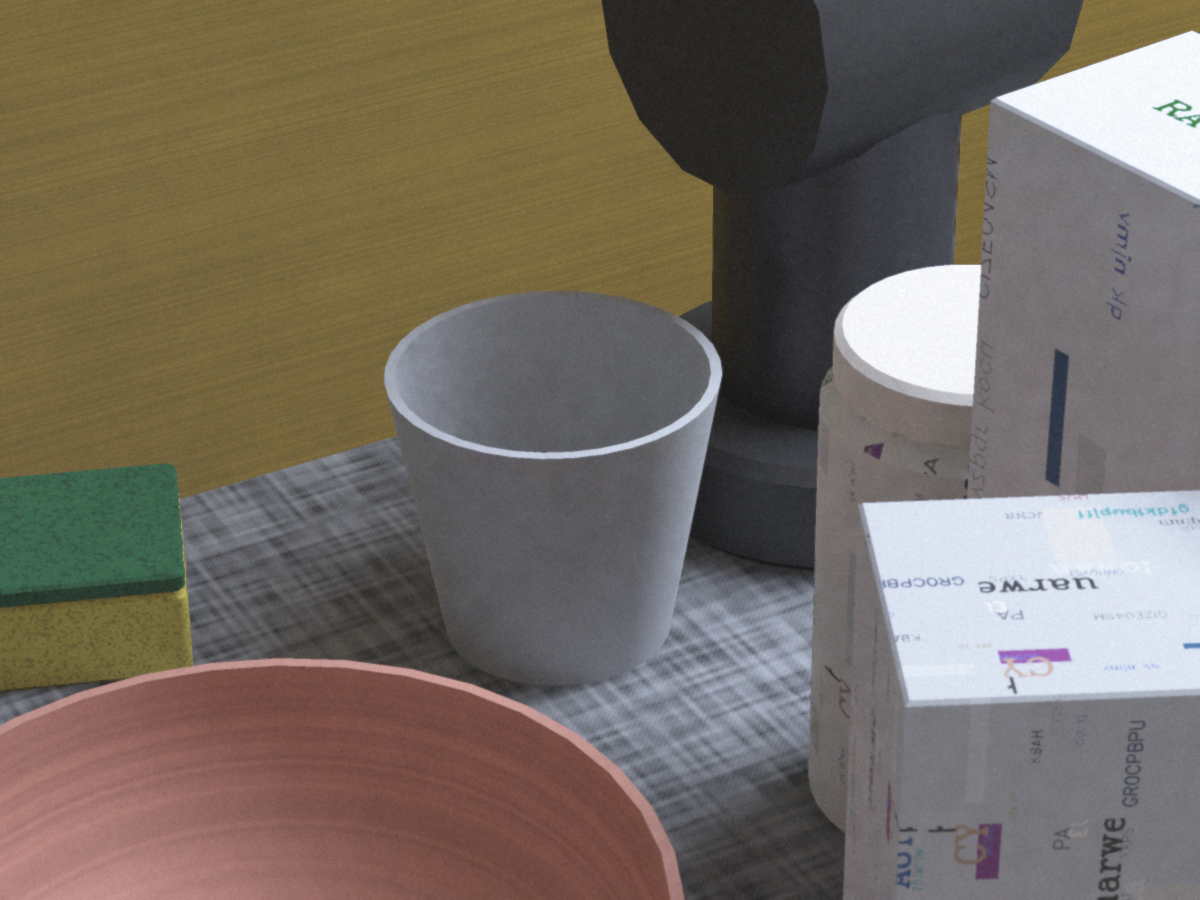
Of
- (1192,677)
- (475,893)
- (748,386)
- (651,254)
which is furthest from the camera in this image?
(651,254)

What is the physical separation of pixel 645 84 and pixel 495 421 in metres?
0.105

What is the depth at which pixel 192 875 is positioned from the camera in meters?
0.758

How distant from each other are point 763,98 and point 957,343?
12.9cm

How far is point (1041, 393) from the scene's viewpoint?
66.5 cm

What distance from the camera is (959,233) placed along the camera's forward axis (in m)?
1.373

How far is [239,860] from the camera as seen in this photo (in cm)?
76.1

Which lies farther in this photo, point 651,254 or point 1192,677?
point 651,254

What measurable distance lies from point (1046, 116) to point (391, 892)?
0.834 feet

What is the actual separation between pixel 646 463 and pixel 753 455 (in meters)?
0.086

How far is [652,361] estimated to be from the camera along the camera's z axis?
882mm

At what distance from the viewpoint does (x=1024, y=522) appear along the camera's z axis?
582 millimetres

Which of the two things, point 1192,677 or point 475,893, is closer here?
point 1192,677

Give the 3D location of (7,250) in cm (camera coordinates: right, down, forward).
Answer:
(-21.6, -7.3, 113.9)

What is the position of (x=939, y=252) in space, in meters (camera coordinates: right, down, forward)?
(0.098, -0.057, 0.900)

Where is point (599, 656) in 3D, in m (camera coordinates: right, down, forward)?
(0.000, 0.057, 0.860)

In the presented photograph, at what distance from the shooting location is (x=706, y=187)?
1.290 meters

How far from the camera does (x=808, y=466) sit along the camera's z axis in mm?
895

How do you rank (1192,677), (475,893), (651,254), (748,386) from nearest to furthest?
(1192,677)
(475,893)
(748,386)
(651,254)

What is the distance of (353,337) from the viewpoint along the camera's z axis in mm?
1235

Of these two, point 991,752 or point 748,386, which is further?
point 748,386

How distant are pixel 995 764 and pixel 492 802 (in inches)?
9.04

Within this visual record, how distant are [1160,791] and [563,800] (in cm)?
21.7
